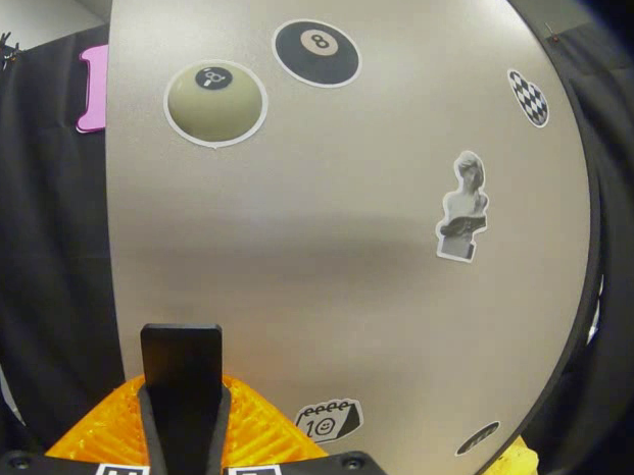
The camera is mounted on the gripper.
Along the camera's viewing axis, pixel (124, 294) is 0.125 m out.
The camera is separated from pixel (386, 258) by 0.162 m.
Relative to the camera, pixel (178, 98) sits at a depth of 0.130 m.
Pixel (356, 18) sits 0.156 m from the camera.
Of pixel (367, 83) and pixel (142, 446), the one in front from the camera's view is pixel (142, 446).
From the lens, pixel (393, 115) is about 0.161 m away.
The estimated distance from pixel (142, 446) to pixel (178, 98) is 0.161 m.
